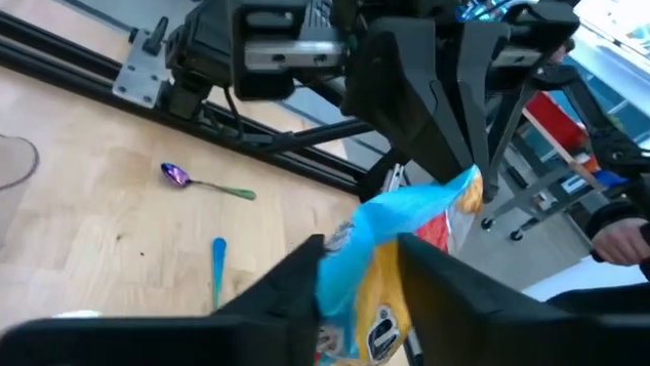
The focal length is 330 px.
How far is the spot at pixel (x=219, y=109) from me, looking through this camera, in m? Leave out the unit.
0.528
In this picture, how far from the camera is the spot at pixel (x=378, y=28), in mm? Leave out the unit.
139
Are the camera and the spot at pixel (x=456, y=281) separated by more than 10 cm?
no
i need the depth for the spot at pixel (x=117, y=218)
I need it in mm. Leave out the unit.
345
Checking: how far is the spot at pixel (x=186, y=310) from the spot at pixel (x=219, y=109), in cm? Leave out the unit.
31.7
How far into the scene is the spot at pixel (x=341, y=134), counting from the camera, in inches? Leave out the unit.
21.0
